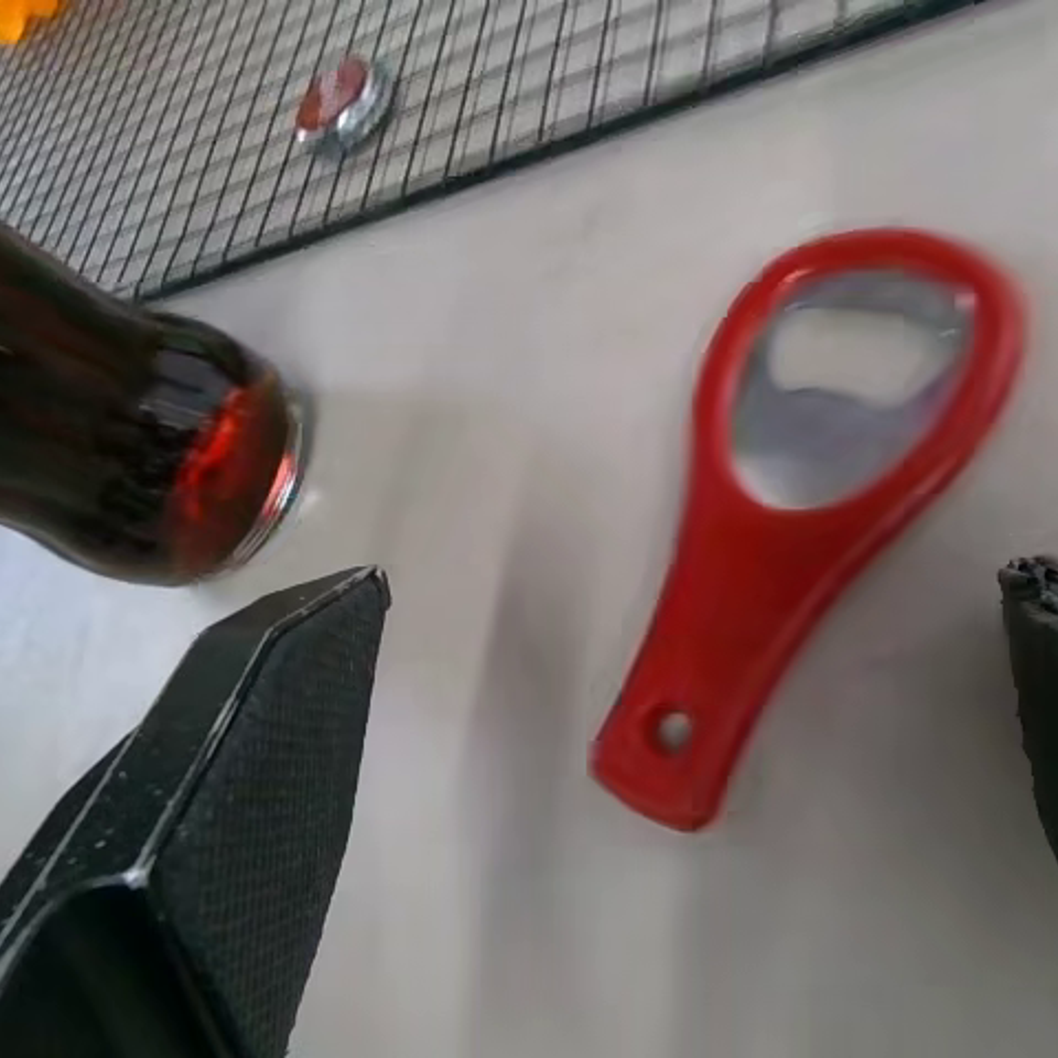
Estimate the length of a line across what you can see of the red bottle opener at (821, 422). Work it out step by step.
Real size ≈ 8.2 cm
Endpoints: (595, 740), (949, 243)
Size in pixels = √((949 − 595)² + (740 − 243)²) = 610 px
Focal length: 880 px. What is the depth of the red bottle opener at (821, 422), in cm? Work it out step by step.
Depth = focal length × real size ÷ size in pixels = 880 × 8.2 ÷ 610 = 11.8 cm
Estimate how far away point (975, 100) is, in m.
0.127
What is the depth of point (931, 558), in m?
0.104
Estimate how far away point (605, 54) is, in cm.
17.7
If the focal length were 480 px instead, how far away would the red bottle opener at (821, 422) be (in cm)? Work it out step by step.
Depth = focal length × real size ÷ size in pixels = 480 × 8.2 ÷ 610 = 6.5 cm
